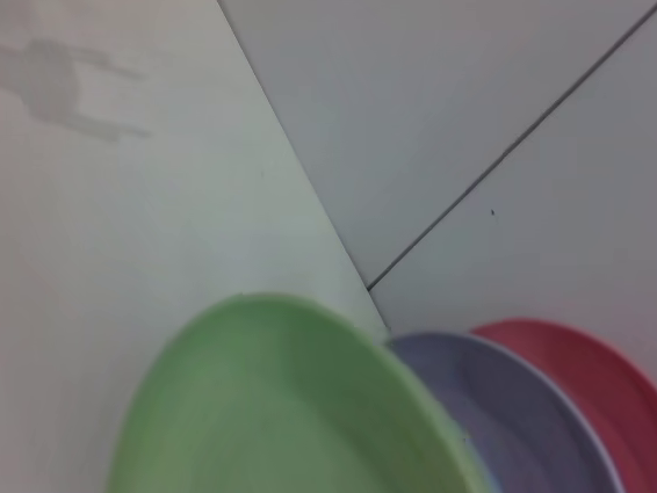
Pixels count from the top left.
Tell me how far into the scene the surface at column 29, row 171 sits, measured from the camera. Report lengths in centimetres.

It's roughly 47.2cm from the lens.

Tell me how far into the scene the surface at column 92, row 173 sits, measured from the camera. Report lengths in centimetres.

The camera is 50.0cm from the surface at column 92, row 173.

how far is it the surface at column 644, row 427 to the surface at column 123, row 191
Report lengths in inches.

Around 14.6in, point to point.

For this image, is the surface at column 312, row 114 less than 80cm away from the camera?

yes

